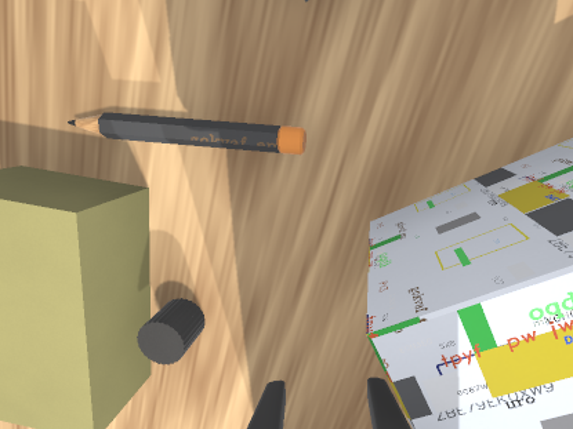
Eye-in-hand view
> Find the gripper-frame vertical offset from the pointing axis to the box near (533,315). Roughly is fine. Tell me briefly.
About 3 cm up.
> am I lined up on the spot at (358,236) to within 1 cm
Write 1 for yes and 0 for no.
0
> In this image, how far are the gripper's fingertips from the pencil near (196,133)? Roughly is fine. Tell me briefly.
Around 10 cm to the pencil near (196,133).
